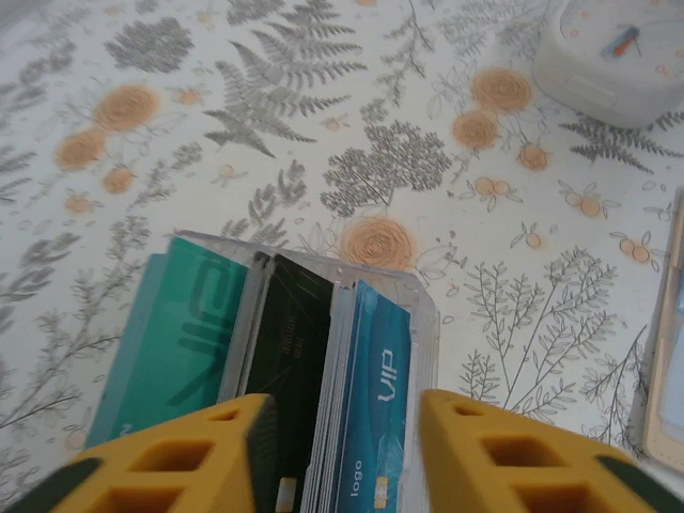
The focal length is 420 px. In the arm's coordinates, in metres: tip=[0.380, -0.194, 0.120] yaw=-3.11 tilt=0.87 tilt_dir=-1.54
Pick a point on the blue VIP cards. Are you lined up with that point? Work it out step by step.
Blue VIP cards: pixel (374, 394)
Going straight down, the gripper lands at: (349, 426)
Error right in the image ≈ 0.010 m
Error up in the image ≈ 0.012 m
Image right, in the arm's axes = (cos(yaw), sin(yaw)) = (cos(-3.11), sin(-3.11)) = (-1.000, -0.032)
Image up, in the arm's axes = (-sin(yaw), cos(yaw)) = (0.032, -1.000)
Move = error right × image right + error up × image up = 0.010 × (-1.000, -0.032) + 0.012 × (0.032, -1.000) = (-0.010, -0.012) m
Target = tip + move = (0.380, -0.194) + (-0.010, -0.012) = (0.370, -0.206) m
Distance to move = √((-0.010)² + (-0.012)²) = 0.016 m
Lined up (within 0.02 m)? 0.016 < 0.02, so yes
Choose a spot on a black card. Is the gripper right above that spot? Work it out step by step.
Black card: pixel (286, 346)
Going straight down, the gripper lands at: (349, 426)
Error right in the image ≈ -0.022 m
Error up in the image ≈ 0.029 m
Image right, in the arm's axes = (cos(yaw), sin(yaw)) = (cos(-3.11), sin(-3.11)) = (-1.000, -0.032)
Image up, in the arm's axes = (-sin(yaw), cos(yaw)) = (0.032, -1.000)
Move = error right × image right + error up × image up = -0.022 × (-1.000, -0.032) + 0.029 × (0.032, -1.000) = (0.023, -0.028) m
Target = tip + move = (0.380, -0.194) + (0.023, -0.028) = (0.403, -0.222) m
Distance to move = √(0.023² + (-0.028)²) = 0.036 m
Lined up (within 0.02 m)? 0.036 ≥ 0.02, so no
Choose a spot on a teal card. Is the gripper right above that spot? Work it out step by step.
Teal card: pixel (176, 343)
Going straight down, the gripper lands at: (349, 426)
Error right in the image ≈ -0.061 m
Error up in the image ≈ 0.028 m
Image right, in the arm's axes = (cos(yaw), sin(yaw)) = (cos(-3.11), sin(-3.11)) = (-1.000, -0.032)
Image up, in the arm's axes = (-sin(yaw), cos(yaw)) = (0.032, -1.000)
Move = error right × image right + error up × image up = -0.061 × (-1.000, -0.032) + 0.028 × (0.032, -1.000) = (0.062, -0.026) m
Target = tip + move = (0.380, -0.194) + (0.062, -0.026) = (0.442, -0.220) m
Distance to move = √(0.062² + (-0.026)²) = 0.067 m
Lined up (within 0.02 m)? 0.067 ≥ 0.02, so no
